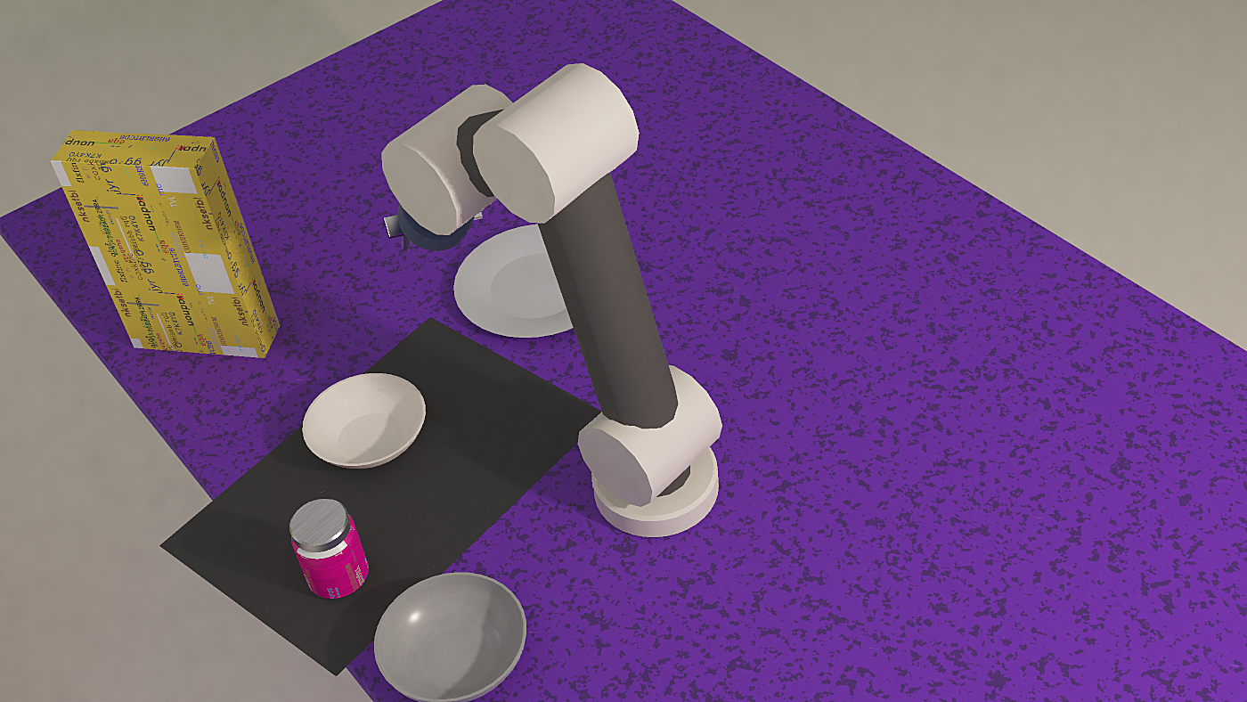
Looking through the camera, the jar located at (328, 548) is about 155cm away.
Of pixel (607, 382) and pixel (305, 200), the one farther from the camera is pixel (305, 200).
From the lens, the box located at (168, 240) is about 175cm away.
The bowl located at (364, 420) and pixel (1132, 601) differ in depth, and the closer of them is pixel (1132, 601).
Depth-wise, of pixel (576, 128) and pixel (501, 565), the nearer is pixel (576, 128).
In this photo, of pixel (799, 176) and pixel (117, 469), the one closer to the camera is pixel (799, 176).
A straight line from the box located at (168, 240) to the jar located at (328, 548) would be 44cm long.
